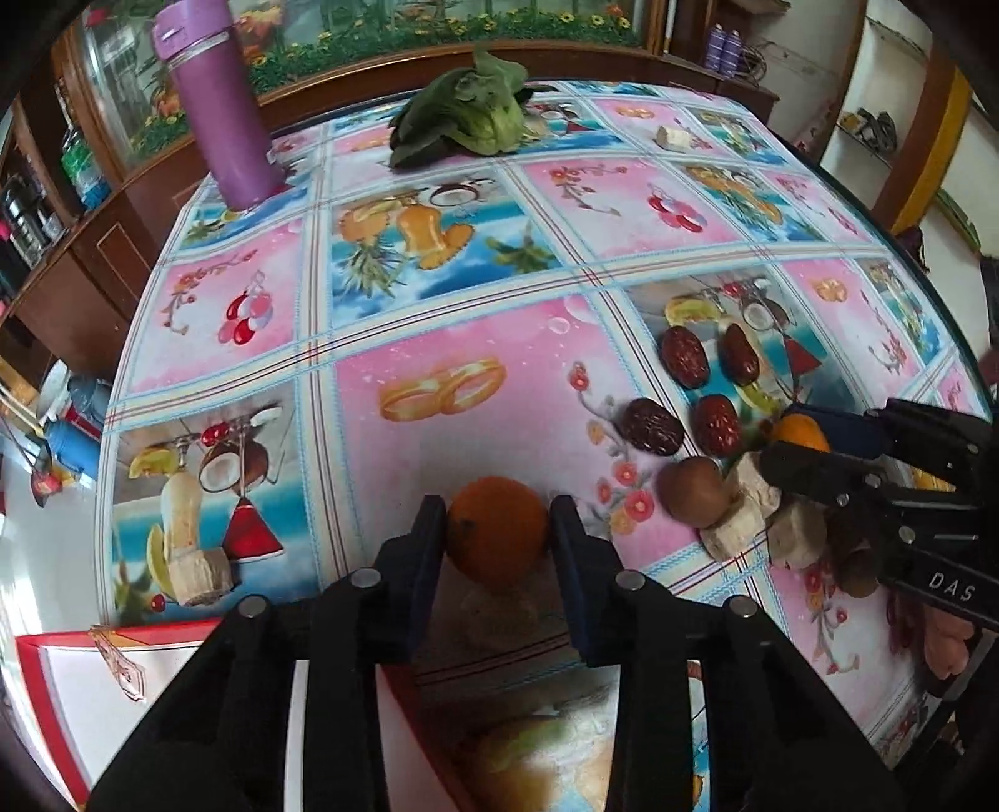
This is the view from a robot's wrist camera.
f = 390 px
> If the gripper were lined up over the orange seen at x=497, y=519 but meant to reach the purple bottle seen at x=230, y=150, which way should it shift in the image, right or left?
Left
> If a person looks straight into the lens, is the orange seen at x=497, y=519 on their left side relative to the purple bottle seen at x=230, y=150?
Yes
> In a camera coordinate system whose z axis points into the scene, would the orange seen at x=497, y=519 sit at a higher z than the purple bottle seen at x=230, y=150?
No
